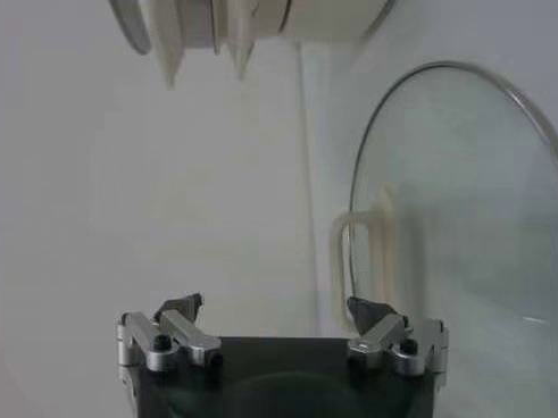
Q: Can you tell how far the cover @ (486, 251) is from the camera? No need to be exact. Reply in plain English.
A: I'd say 23 centimetres.
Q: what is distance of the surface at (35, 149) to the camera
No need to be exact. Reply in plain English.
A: Looks like 59 centimetres.
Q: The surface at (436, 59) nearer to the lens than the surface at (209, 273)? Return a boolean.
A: True
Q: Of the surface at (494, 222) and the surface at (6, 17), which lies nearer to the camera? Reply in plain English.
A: Looks like the surface at (494, 222).
